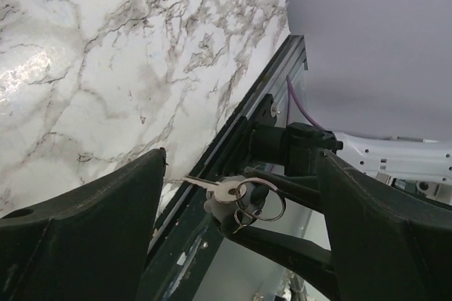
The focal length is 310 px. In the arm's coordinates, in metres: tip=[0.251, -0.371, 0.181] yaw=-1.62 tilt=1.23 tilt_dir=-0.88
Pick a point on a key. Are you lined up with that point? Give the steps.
Key: pixel (228, 192)
Where the gripper would land if lowered vertically: (40, 124)
Gap right in the picture ≈ -0.010 m (as if seen from straight overhead; perspective puts the point's pixel right of the landing spot)
Gap up in the picture ≈ -0.015 m
Picture right, in the arm's axes = (cos(yaw), sin(yaw)) = (cos(-1.62), sin(-1.62)) = (-0.049, -0.999)
Picture up, in the arm's axes = (-sin(yaw), cos(yaw)) = (0.999, -0.049)
Move = gap right × picture right + gap up × picture up = -0.010 × (-0.049, -0.999) + (-0.015) × (0.999, -0.049) = (-0.014, 0.011) m
New position = tip + move = (0.251, -0.371) + (-0.014, 0.011) = (0.237, -0.360) m
Distance to move = √((-0.014)² + 0.011²) = 0.018 m
Lined up (within 0.02 m)? 0.018 < 0.02, so yes
